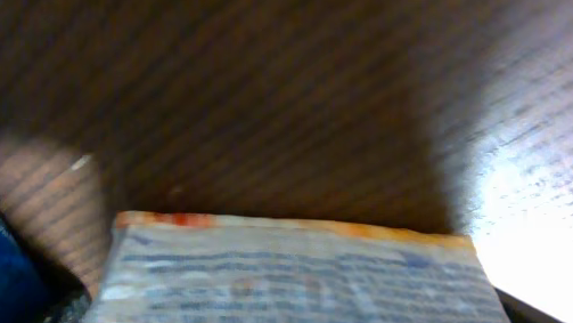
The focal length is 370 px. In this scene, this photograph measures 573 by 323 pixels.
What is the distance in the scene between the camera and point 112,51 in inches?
2.14

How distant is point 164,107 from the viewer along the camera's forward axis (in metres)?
0.06

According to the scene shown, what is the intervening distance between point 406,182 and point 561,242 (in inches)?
1.81

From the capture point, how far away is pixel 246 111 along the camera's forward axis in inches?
2.44

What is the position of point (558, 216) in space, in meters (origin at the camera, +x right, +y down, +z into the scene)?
(0.059, 0.012, 0.084)

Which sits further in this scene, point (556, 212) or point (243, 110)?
point (556, 212)

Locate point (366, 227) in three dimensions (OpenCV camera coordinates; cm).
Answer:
(1.7, 1.4, 7.9)

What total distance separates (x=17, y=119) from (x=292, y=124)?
0.05m

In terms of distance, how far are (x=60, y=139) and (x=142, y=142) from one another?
0.048 ft

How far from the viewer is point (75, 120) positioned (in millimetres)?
60

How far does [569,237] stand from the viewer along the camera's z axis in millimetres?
89

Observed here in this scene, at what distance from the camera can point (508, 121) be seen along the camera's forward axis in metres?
0.07

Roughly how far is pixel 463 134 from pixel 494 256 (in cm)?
4.0

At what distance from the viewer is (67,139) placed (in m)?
0.06

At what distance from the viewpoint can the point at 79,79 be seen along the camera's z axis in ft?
0.18

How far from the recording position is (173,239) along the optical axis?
6.5cm

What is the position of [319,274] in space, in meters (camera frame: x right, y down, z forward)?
(0.006, 0.021, 0.067)

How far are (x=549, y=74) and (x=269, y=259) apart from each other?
5.6 cm

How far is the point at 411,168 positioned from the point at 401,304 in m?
0.03
